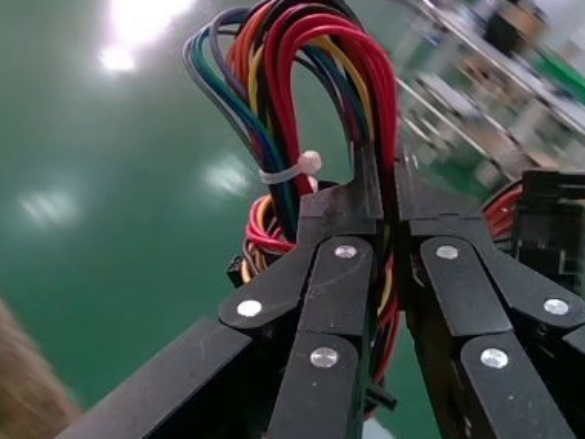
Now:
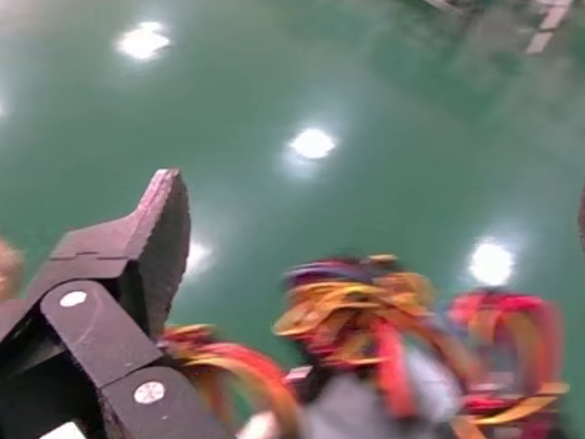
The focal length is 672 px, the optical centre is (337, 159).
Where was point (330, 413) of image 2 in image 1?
out of view
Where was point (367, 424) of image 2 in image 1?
out of view
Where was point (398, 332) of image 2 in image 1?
out of view
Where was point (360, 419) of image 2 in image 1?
out of view
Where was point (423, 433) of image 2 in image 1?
out of view
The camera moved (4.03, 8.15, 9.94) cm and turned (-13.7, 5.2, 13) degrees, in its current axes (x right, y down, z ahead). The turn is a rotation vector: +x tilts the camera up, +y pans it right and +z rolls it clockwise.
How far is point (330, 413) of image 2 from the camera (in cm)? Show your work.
Match in image 1: out of view, so can't triangulate
Estimated depth ~ 35.8 cm
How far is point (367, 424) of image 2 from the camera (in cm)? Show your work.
Match in image 1: out of view, so can't triangulate
Estimated depth ~ 36.0 cm
